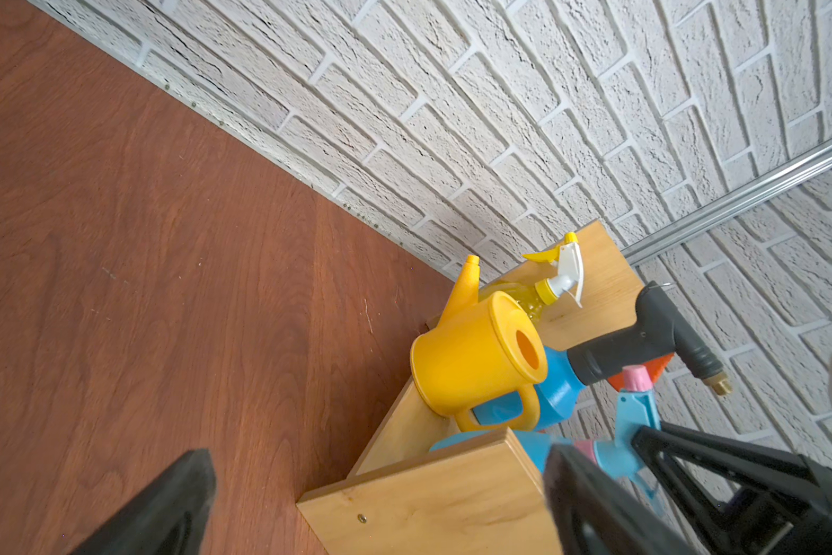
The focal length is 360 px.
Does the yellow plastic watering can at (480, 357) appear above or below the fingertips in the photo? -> Above.
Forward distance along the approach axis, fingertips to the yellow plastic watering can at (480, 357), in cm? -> About 21.5 cm.
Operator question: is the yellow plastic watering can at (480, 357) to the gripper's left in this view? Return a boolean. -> False
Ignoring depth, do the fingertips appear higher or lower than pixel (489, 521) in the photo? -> Higher.
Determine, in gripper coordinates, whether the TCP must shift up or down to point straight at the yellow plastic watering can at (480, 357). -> Down.
